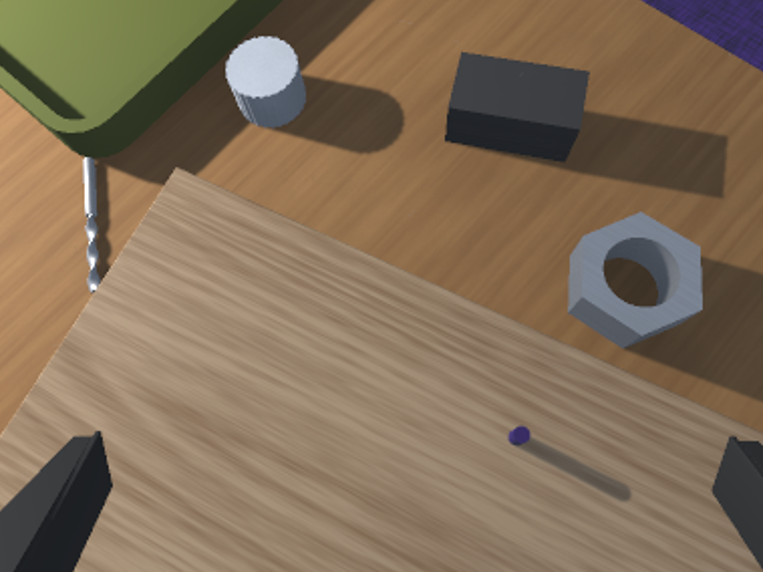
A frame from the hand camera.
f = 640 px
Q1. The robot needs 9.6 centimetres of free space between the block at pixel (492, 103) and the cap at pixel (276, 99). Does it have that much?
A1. no

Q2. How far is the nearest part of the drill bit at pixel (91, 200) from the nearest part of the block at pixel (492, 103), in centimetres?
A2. 14.5 centimetres

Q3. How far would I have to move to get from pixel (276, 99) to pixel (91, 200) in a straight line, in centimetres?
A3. 8.6 centimetres

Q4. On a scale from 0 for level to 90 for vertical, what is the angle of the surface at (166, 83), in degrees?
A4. 89 deg

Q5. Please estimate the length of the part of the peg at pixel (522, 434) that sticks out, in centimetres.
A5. 1.0 centimetres

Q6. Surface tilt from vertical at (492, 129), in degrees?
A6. 0 deg

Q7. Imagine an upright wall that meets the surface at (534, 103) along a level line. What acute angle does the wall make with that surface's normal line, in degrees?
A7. 0 deg

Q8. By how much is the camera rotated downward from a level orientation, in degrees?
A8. 72 deg

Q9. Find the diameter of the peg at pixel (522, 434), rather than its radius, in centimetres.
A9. 0.4 centimetres

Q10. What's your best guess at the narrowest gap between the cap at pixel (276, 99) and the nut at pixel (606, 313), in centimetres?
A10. 12.5 centimetres

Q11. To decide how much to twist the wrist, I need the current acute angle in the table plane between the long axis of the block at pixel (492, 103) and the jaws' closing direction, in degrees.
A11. 14 deg

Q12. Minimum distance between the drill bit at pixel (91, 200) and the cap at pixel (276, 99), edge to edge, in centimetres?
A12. 6.5 centimetres

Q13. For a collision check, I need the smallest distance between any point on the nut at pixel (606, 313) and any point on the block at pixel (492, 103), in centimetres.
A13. 3.6 centimetres

